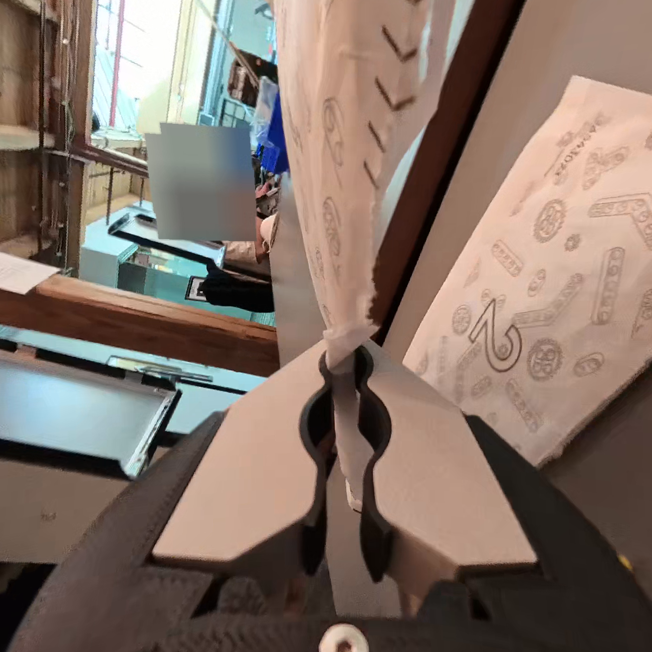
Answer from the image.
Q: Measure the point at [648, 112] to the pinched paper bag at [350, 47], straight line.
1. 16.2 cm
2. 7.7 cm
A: 1.
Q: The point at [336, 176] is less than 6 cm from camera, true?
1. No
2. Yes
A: 1.
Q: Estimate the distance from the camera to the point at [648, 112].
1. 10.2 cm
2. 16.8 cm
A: 2.
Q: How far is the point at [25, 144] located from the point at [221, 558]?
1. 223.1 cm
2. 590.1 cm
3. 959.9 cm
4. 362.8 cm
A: 2.
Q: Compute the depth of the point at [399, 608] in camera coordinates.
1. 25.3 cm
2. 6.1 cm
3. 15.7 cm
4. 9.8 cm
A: 1.
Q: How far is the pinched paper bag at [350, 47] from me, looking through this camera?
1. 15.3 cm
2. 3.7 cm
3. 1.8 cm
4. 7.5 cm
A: 4.
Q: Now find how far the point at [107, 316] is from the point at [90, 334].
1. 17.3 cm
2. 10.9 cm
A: 2.
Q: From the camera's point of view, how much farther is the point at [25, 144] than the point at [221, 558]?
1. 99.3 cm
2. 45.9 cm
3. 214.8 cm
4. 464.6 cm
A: 4.
